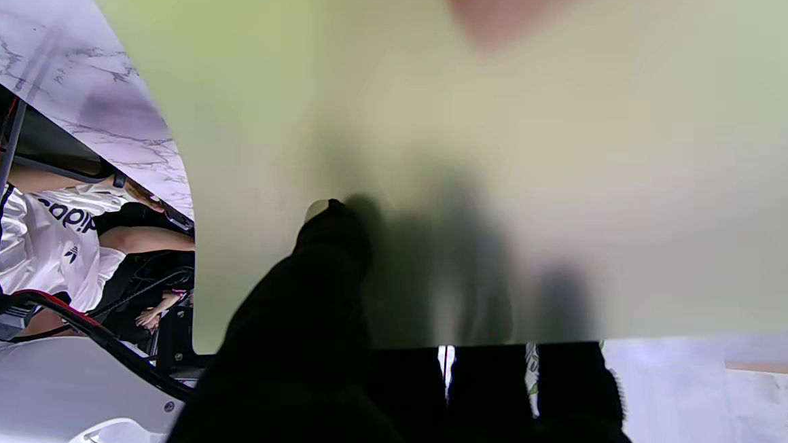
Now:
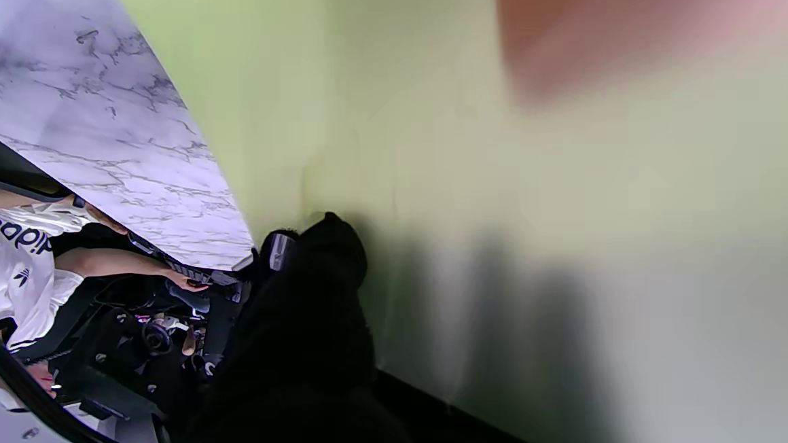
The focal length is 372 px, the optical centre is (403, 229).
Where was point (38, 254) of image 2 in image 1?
[84, 233]
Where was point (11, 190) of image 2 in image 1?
[57, 172]
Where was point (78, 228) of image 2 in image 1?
[117, 208]
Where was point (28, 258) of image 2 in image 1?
[76, 236]
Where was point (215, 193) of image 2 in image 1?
hidden
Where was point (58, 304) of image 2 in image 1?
[104, 279]
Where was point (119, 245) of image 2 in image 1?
[156, 223]
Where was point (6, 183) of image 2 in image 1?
[52, 166]
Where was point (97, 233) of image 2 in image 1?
[135, 212]
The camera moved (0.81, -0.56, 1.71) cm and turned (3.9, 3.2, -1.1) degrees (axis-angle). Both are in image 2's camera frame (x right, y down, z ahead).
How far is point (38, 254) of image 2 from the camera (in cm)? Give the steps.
In image 1: (84, 233)
Lens distortion: small
Without the rotation = (84, 233) rotated by (-3.9, -3.2, 1.1) degrees = (45, 253)
Parallax in x = 45 - 38 = 7 px, too small to triangulate
Depth: about 103.8 cm
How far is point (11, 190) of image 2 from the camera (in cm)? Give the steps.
In image 1: (57, 172)
Lens distortion: too large to triangulate
Depth: about 79.9 cm
